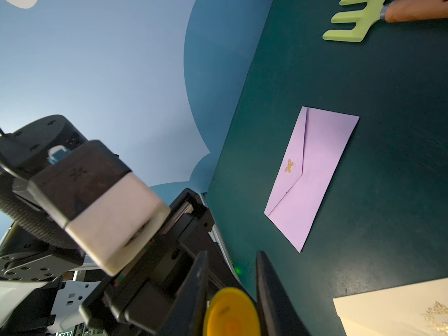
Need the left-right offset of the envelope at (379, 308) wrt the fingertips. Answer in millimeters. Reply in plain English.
Just about 168 millimeters right.

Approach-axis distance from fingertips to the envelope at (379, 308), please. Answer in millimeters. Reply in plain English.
Approximately 59 millimeters.

